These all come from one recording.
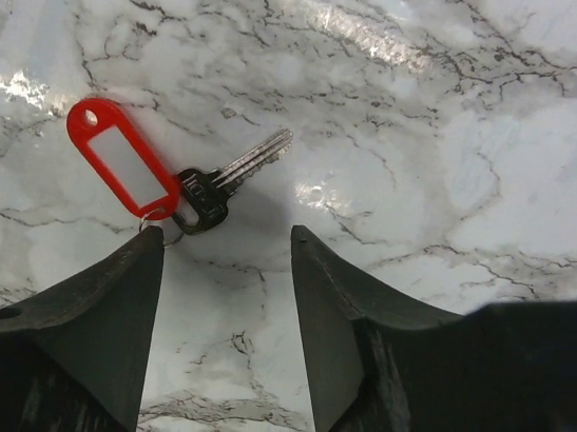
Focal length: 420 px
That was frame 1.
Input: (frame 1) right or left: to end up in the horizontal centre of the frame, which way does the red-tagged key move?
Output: right
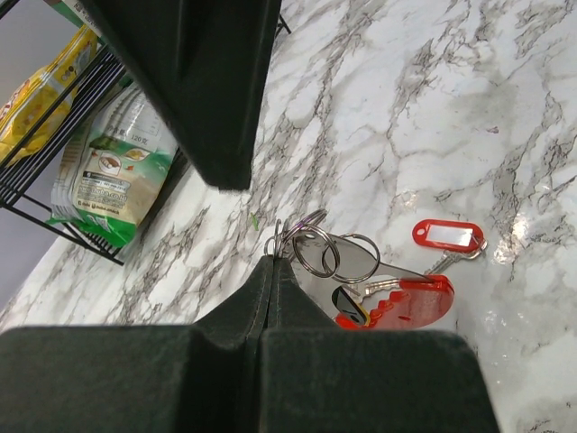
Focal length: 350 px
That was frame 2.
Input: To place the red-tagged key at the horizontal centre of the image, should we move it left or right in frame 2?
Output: left
